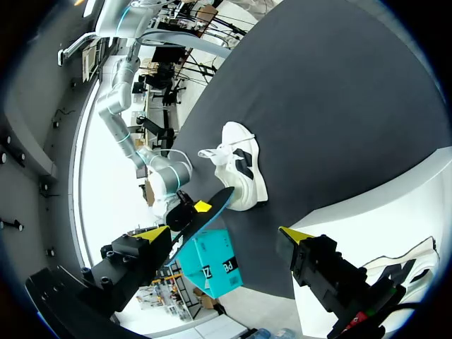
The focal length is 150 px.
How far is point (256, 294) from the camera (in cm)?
155.5
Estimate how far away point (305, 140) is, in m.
0.319
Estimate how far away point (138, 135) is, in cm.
312.6
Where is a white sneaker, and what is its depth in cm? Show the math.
Location: (234, 158)
Opposite edges: (217, 177), (258, 155)
Size in the image = √((258 - 217)² + (177 - 155)²) = 47 px
Actual size ≈ 14.0 cm
Distance from the camera = focal length · actual size / size in the image = 150 · 14.0 / 47 = 44.7 cm
